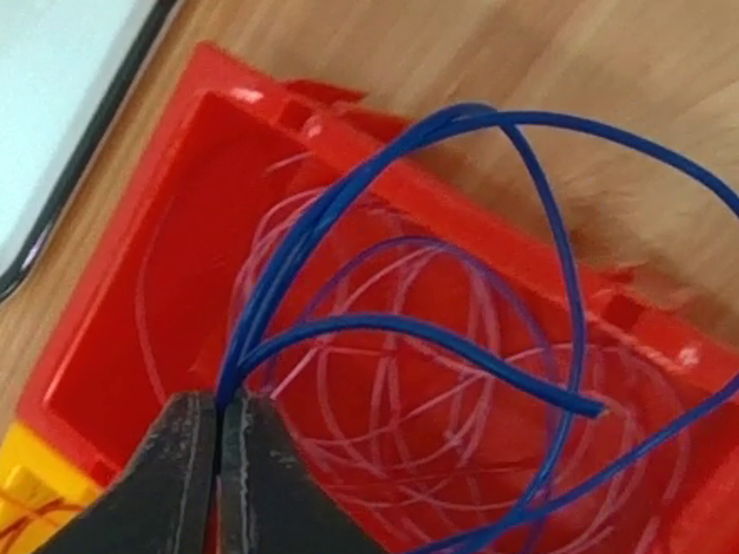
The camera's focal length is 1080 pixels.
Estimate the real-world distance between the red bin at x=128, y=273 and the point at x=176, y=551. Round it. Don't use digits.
twenty-one centimetres
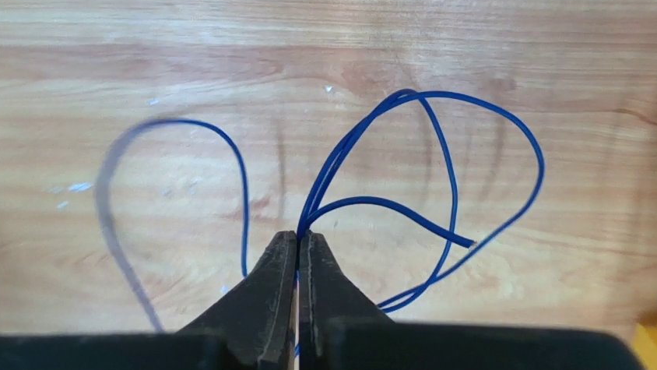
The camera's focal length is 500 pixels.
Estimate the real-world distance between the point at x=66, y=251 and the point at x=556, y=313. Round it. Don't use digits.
twenty-three centimetres
